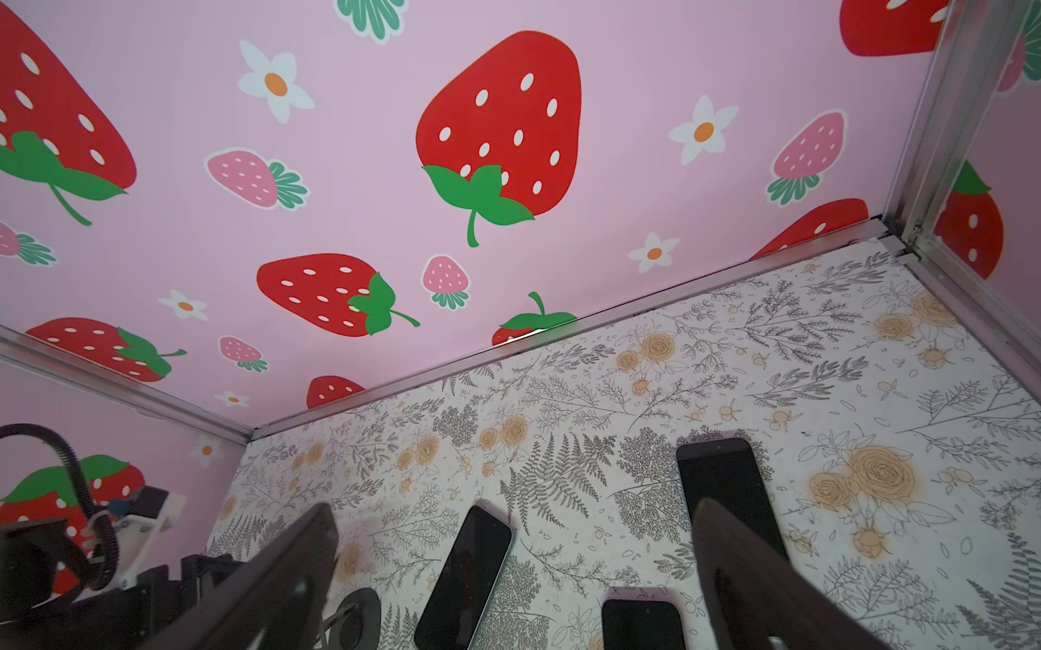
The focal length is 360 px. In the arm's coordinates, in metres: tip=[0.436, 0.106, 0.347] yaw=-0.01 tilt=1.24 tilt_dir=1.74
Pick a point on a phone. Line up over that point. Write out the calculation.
Phone: pixel (446, 628)
Spot straight below the gripper: (688, 631)
Error right in the picture ≈ -0.250 m
Error up in the picture ≈ 0.007 m
Picture right, in the arm's axes = (cos(yaw), sin(yaw)) = (cos(-0.01), sin(-0.01)) = (1.000, -0.010)
Picture up, in the arm's axes = (-sin(yaw), cos(yaw)) = (0.010, 1.000)
Move = error right · picture right + error up · picture up = -0.250 · (1.000, -0.010) + 0.007 · (0.010, 1.000) = (-0.250, 0.009) m
Target = tip + move = (0.436, 0.106) + (-0.250, 0.009) = (0.186, 0.115) m
Length of the move = √((-0.250)² + 0.009²) = 0.250 m
Lined up to begin with (within 0.02 m)? 0.250 ≥ 0.02, so no
